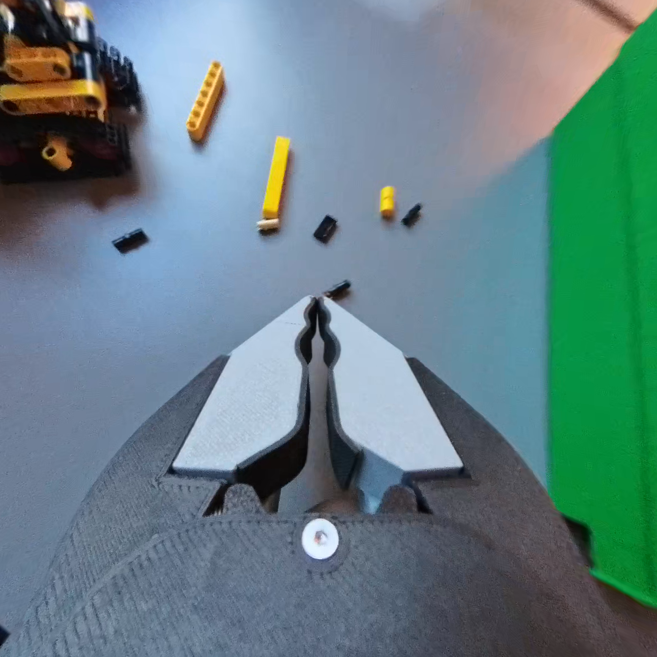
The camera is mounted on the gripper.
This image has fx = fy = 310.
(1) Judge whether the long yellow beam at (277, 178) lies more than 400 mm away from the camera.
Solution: No
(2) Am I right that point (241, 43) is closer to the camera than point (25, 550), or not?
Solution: No
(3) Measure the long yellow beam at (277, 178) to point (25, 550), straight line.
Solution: Roughly 210 mm in a straight line.
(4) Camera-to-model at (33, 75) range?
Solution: I'd estimate 127 mm.
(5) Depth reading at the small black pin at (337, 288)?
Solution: The small black pin at (337, 288) sits about 173 mm away.
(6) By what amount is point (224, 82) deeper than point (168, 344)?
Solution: Depth difference is 46 mm.
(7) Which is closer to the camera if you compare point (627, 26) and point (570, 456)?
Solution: That would be point (570, 456).
